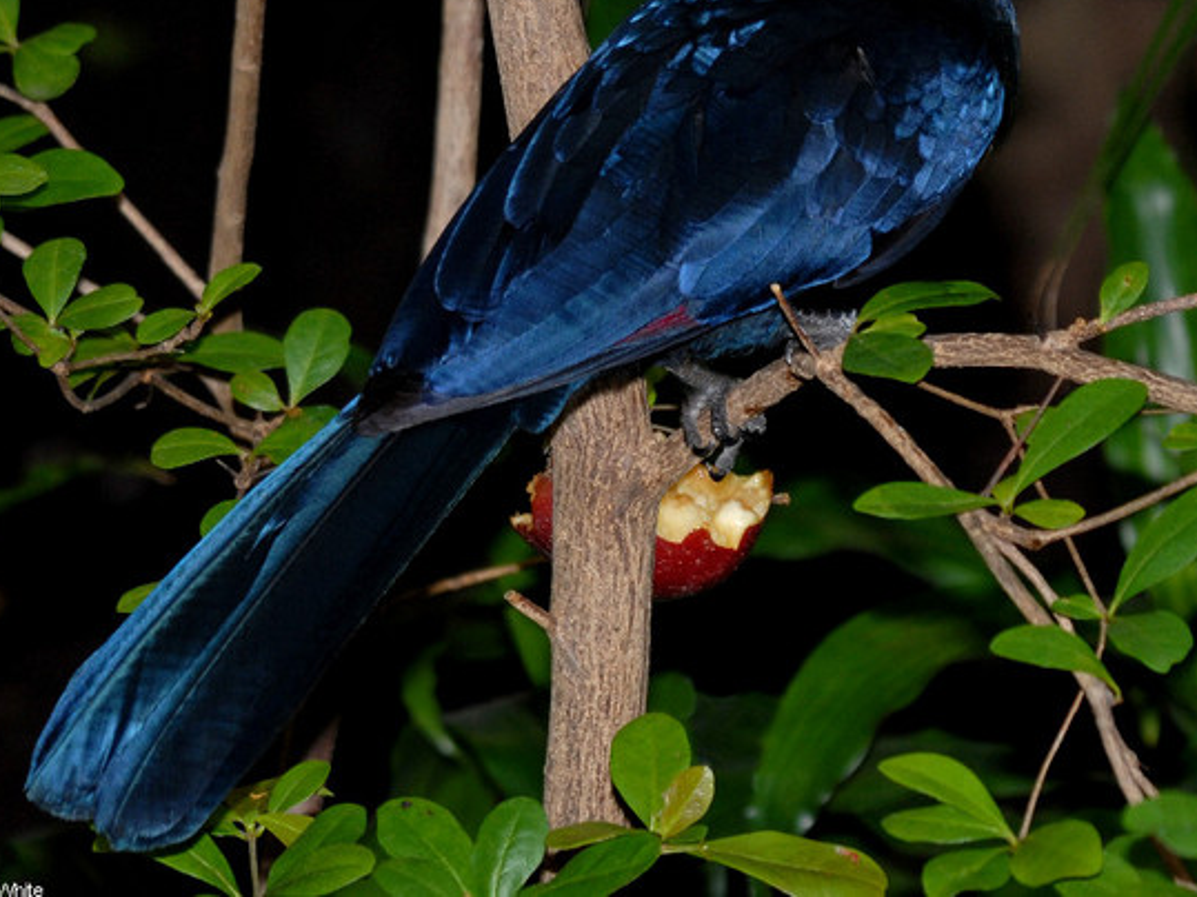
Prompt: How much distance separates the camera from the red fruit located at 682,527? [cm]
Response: It's about 81.4 cm away.

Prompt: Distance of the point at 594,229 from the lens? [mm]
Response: I'd say 821 mm.

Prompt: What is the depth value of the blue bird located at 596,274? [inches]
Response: The camera is 31.9 in from the blue bird located at 596,274.

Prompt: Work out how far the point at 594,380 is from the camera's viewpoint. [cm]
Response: The camera is 80.7 cm from the point at 594,380.

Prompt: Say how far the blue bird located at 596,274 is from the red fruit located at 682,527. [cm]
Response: My estimate is 8.3 cm.

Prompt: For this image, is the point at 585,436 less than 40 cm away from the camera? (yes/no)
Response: No

